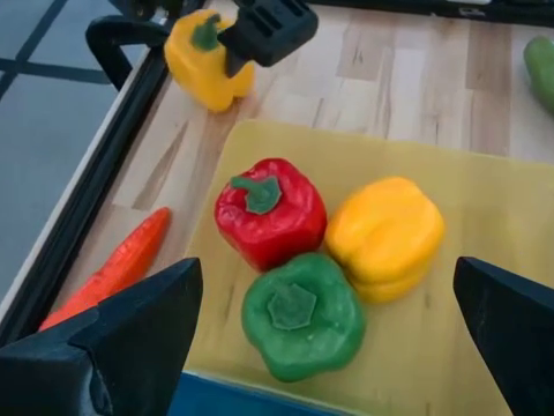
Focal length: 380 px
Input: Suppose a cable pulls the green pepper near (300, 314) and the black frame rail near (119, 138) toward the lens at the same speed. Does the green pepper near (300, 314) arrive first?
Output: yes
Input: Approaching the carrot near (111, 272) to sweep it over to the red pepper near (267, 213): come at it from the left or right, in camera terms?
Output: left
Input: In a coordinate system for this image where y increases upward, would the black frame rail near (119, 138) get a lower y value than the carrot near (111, 272)?
Output: no
Input: The arm sets a ruler down so it separates the carrot near (111, 272) from the red pepper near (267, 213). Which side of the ruler is the carrot near (111, 272) on in the image, left or right?
Output: left
Input: Scanning the photo from its left edge to its right, does the centre come before or after the yellow tray near (499, 220)?
Output: before
Input: If the robot grabbed at the view's centre and missed the yellow tray near (499, 220), which way should the next attempt move, left or right?
Output: right
